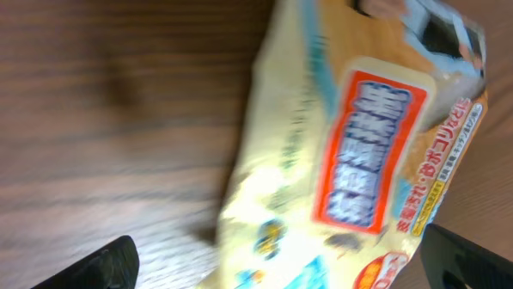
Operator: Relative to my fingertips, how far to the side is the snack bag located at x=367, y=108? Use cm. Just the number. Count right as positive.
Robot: +4.9
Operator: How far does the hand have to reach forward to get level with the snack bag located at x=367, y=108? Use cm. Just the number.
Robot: 7.0
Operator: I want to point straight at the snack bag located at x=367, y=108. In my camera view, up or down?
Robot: up
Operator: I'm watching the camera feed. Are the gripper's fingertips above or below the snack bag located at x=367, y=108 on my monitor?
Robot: below
